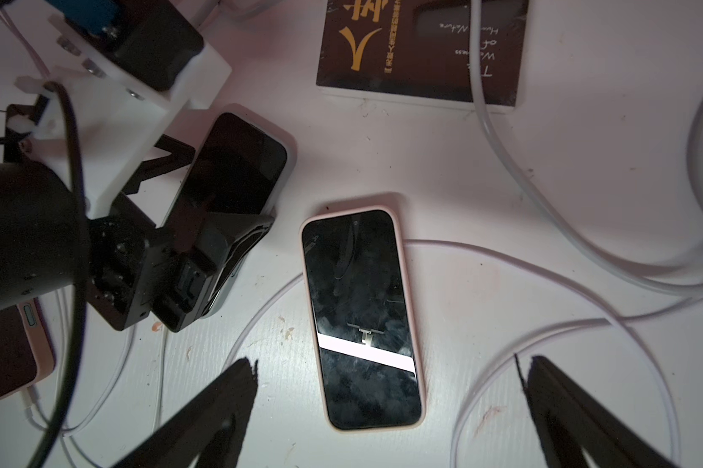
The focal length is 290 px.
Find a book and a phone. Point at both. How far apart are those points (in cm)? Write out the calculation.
Book: at (395, 38), depth: about 20.9 cm
Phone: at (355, 276), depth: about 20.7 cm
Difference across the image: about 16.4 cm
Depth difference = 20.9 - 20.7 = 0.2 cm
Total distance = sqrt(difference across the image^2 + depth difference^2) = sqrt(16.4^2 + 0.2^2) = 16.4 cm
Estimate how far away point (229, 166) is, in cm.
22.8
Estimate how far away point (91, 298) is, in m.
0.151
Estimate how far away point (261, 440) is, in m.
0.227
